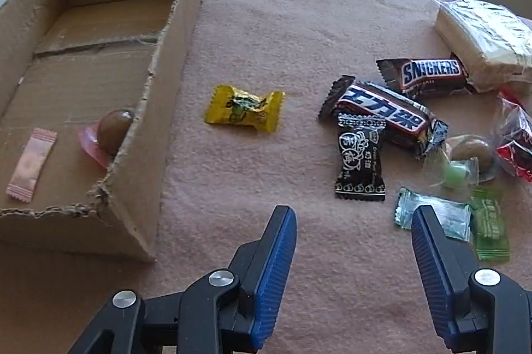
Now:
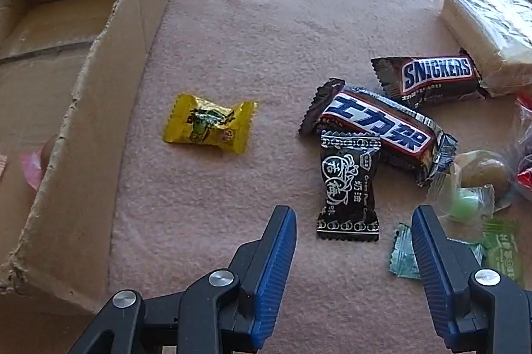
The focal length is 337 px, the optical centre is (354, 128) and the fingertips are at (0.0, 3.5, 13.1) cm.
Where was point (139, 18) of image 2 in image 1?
[184, 21]
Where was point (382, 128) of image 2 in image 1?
[386, 112]
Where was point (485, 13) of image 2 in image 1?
[472, 23]
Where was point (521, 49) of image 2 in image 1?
[502, 52]
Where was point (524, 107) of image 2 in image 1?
[505, 99]
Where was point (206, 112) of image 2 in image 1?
[242, 98]
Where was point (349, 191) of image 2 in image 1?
[361, 159]
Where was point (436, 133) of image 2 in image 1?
[430, 119]
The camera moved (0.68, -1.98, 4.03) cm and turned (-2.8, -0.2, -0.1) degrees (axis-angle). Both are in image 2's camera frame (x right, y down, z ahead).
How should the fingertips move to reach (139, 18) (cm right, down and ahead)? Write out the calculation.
Same point in image 1: (184, 21)
Lens distortion: too large to triangulate
Depth ≈ 14.9 cm
Right of the camera ≈ -11.7 cm
Down from the camera ≈ -6.0 cm
From the fingertips = (right, down, depth) - fingertips = (-11.7, -6.0, 14.9) - (0.0, 3.5, 13.1) = (-11.7, -9.5, 1.8) cm
Would closing now pinch that exact spot? no
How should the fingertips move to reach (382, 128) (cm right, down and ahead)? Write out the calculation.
Same point in image 1: (386, 112)
Lens distortion: small
Without the rotation = (386, 112) rotated by (2.8, 0.2, 0.1) degrees = (387, 95)
Disparity in y = 95 - 128 = -33 px
Pixels from centre = 95 - 128 = -33 px
Depth = (focal length · move down - pixels from centre · move ahead) / disparity = (337 · (-1.98) - (-33) · 4.03) / (-33) = (-667.26 - (-132.99)) / (-33) = -534.27 / (-33) = 16.2 cm
Right of the camera = (x - centre x) · depth / focal length = (382 - 354) · 16.2 / 337 = 1.3 cm
Down from the camera = (y - centre y) · depth / focal length = (128 - 128) · 16.2 / 337 = 0.0 cm
From the fingertips = (right, down, depth) - fingertips = (1.3, 0.0, 16.2) - (0.0, 3.5, 13.1) = (1.3, -3.5, 3.1) cm
Would closing now pinch that exact spot? no
